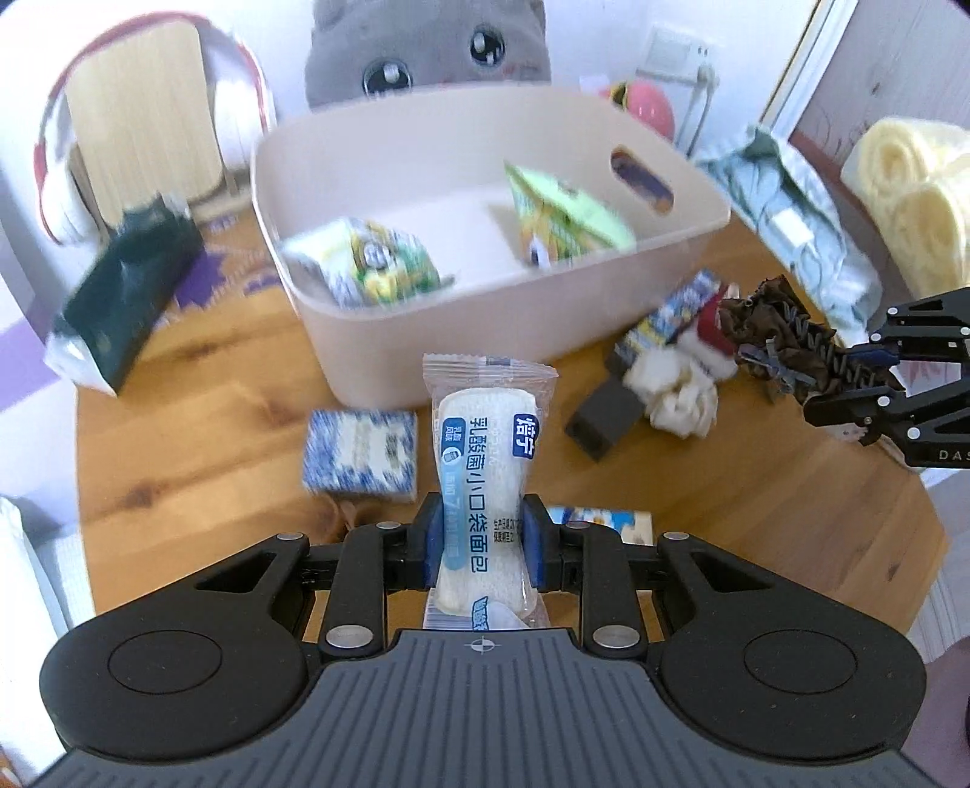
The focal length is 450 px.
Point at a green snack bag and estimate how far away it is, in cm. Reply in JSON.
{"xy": [564, 225], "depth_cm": 30.1}
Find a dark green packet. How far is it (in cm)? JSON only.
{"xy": [116, 321], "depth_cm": 25.1}
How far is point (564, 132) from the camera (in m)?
0.364
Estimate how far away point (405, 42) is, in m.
0.302
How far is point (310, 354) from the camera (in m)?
0.311
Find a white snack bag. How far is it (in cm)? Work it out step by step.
Location: (490, 406)
Edge pixels: (480, 598), (491, 357)
Size in pixels = √((491 - 480)² + (598 - 357)²) = 241 px
Actual size ≈ 7.4 cm
Depth = focal length · actual size / size in pixels = 450 · 7.4 / 241 = 13.8 cm
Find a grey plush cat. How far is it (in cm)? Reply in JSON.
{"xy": [371, 47], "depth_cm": 29.7}
